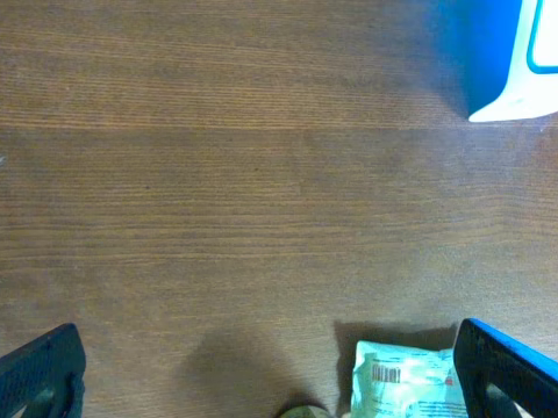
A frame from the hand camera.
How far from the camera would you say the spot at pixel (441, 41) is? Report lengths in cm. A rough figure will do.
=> 34 centimeters or so.
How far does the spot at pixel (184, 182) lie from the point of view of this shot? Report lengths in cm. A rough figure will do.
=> 30 centimeters or so.
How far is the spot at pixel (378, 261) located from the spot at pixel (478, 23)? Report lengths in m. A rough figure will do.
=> 0.22 meters
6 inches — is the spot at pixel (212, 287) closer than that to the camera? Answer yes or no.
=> no
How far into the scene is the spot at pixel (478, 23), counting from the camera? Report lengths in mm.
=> It's roughly 327 millimeters from the lens.
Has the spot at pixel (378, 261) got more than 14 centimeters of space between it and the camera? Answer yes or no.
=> yes
